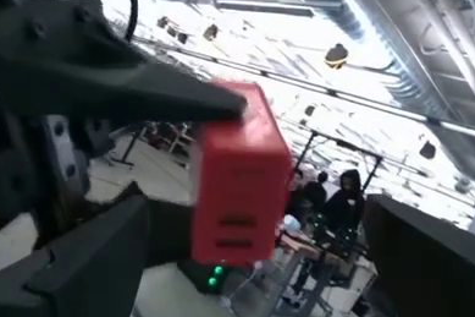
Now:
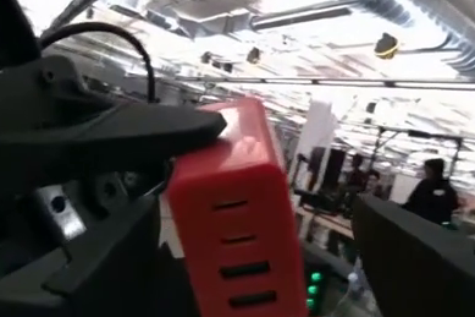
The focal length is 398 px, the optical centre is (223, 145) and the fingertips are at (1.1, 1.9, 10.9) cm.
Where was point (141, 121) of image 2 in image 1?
[174, 84]
